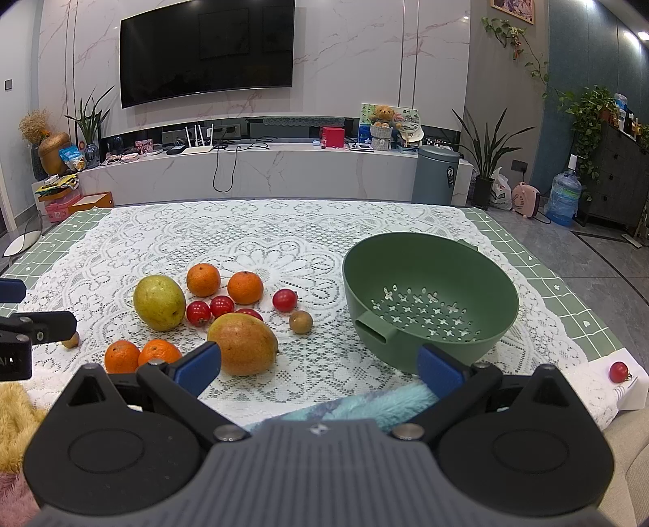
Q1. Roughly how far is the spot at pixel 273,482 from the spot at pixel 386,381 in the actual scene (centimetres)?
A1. Roughly 26.7cm.

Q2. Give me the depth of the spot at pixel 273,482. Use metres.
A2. Maybe 0.042m.

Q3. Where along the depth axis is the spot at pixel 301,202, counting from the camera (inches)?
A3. Approximately 26.7in.

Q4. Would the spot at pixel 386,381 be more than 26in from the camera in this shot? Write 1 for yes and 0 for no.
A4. 0

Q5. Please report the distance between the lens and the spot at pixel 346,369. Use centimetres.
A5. Roughly 29.8cm.

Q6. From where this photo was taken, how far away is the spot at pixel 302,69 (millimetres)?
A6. 1632mm.

